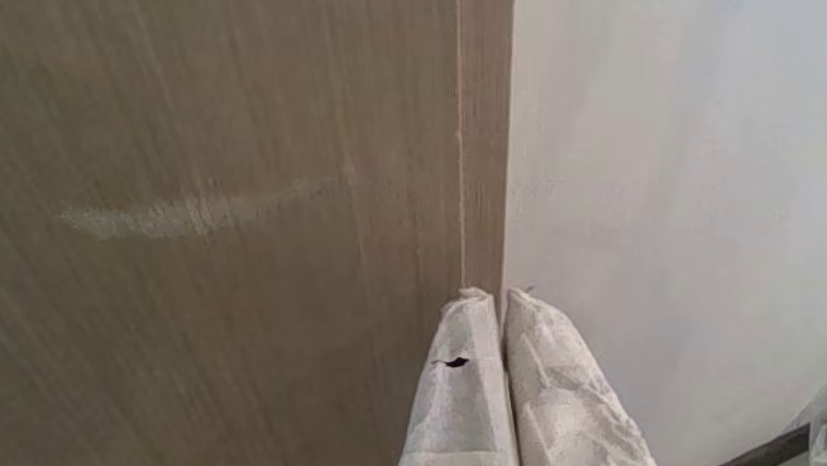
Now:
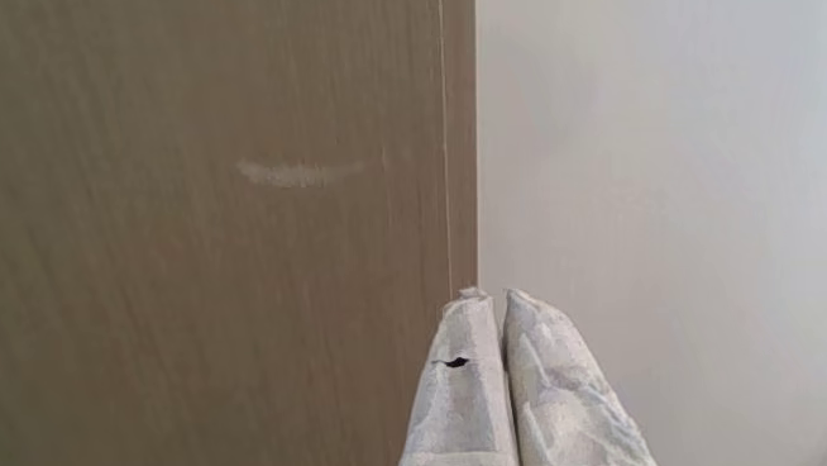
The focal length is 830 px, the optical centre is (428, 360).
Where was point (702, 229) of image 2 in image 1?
[767, 104]
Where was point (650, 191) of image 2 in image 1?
[710, 62]
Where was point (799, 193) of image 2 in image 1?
out of view
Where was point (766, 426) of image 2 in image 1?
[805, 309]
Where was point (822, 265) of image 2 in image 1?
out of view
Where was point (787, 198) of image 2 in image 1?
out of view
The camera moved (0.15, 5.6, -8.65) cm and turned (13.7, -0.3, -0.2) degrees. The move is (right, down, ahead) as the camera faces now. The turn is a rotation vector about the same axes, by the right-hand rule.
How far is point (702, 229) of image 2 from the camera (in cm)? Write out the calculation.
In image 1: (767, 104)
Lens distortion: small
Without the rotation = (767, 104) rotated by (-13.7, 0.3, 0.2) degrees = (758, 311)
Shift in y = 311 − 229 = 82 px
Pixels from centre = 311 − 360 = -49 px
Depth = (focal length × move down − pixels from centre × move ahead) ÷ shift = (830 × 5.6 − (-49) × (-8.65)) ÷ 82 = (4648 − 423.85) ÷ 82 = 4224.15 ÷ 82 = 51.5 cm
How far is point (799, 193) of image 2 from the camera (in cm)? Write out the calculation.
In image 1: out of view, so can't triangulate
Estimated depth ≈ 54.3 cm
